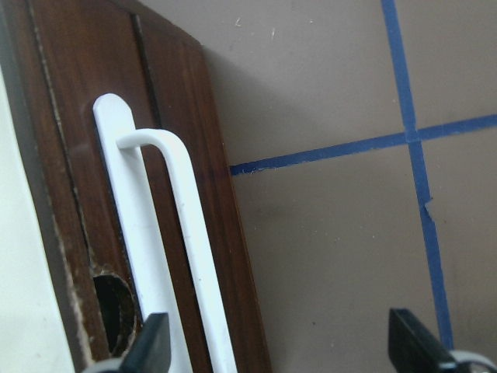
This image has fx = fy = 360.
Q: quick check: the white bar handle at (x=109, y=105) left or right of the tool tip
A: left
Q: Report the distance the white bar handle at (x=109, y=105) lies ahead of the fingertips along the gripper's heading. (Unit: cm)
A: 2.7 cm
